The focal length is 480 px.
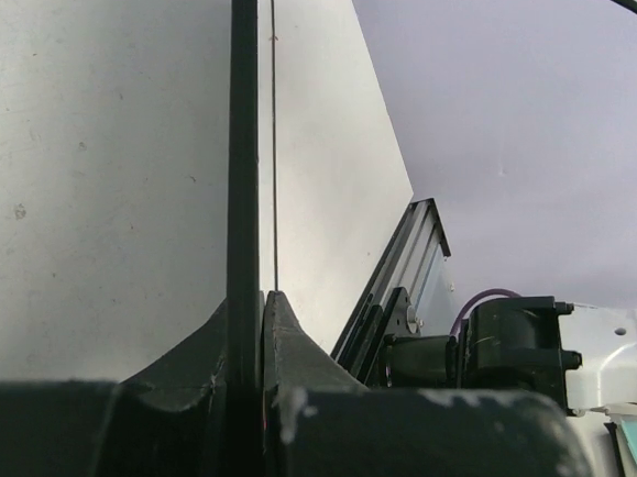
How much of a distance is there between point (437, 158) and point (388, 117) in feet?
0.33

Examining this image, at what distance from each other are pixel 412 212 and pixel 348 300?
26.9 cm

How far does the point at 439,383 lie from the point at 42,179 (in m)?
0.34

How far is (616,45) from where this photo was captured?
1.698ft

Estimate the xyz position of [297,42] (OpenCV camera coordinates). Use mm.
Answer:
(-18, -165, 401)

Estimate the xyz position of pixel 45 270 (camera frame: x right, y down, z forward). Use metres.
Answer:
(-0.106, 0.013, 0.175)

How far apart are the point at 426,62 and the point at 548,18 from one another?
13.2 centimetres

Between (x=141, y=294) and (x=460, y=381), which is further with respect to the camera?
(x=460, y=381)

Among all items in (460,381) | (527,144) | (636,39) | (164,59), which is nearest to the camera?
(164,59)

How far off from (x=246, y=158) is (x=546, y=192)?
1.965ft

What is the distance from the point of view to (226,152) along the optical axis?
0.951ft

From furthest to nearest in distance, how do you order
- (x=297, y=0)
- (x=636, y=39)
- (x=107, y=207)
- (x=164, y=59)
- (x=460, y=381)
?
(x=636, y=39) → (x=297, y=0) → (x=460, y=381) → (x=164, y=59) → (x=107, y=207)

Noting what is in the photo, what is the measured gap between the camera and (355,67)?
0.52 meters

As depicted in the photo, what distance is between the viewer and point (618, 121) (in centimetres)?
55.0

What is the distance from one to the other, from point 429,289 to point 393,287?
0.406 ft

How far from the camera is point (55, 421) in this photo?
3.0 cm

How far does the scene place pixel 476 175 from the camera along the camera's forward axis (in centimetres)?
63.6

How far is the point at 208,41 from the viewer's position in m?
0.29

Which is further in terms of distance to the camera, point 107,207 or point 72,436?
point 107,207

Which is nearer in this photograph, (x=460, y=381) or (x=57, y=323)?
(x=57, y=323)

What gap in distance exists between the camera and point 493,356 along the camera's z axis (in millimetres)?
362

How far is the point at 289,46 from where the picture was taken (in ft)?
1.28

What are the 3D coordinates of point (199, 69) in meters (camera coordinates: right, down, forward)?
(-0.071, -0.101, 0.280)
